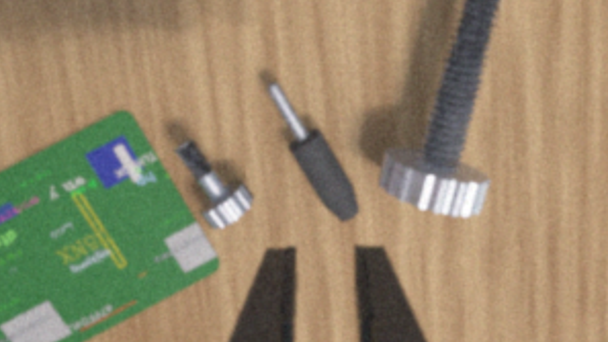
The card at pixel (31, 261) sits 186 mm from the camera.
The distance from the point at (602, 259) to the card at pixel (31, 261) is 172 mm.
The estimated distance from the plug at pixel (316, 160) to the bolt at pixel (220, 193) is 27 mm.
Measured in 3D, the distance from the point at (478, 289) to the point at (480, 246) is 15 mm.
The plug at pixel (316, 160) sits 179 mm from the camera.
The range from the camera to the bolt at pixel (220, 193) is 178 mm.
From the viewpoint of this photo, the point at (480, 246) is 207 mm away.
